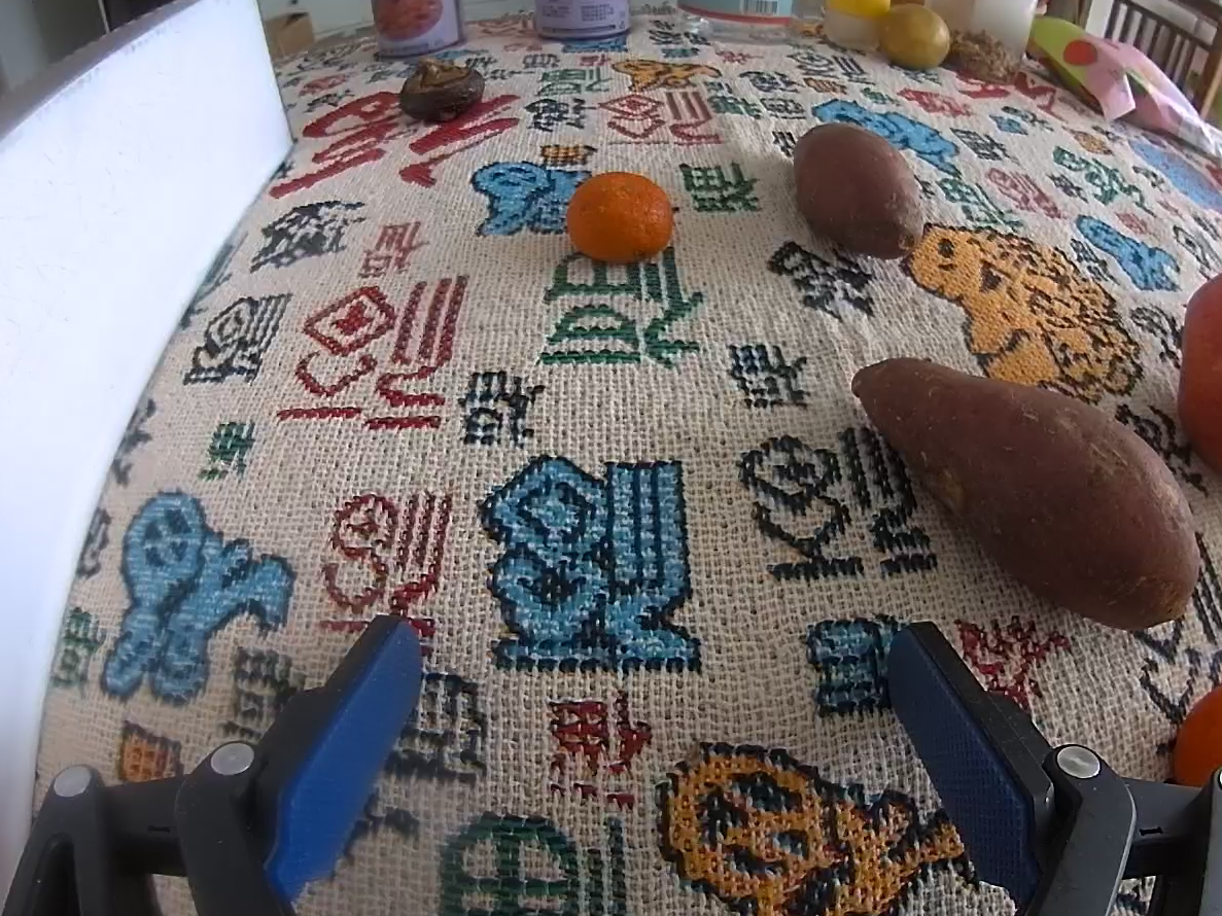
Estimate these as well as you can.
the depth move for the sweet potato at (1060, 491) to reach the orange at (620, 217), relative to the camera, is farther
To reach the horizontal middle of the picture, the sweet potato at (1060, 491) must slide left.
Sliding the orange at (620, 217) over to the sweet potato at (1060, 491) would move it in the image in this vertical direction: down.
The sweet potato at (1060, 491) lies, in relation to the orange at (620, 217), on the right side of it in the image.
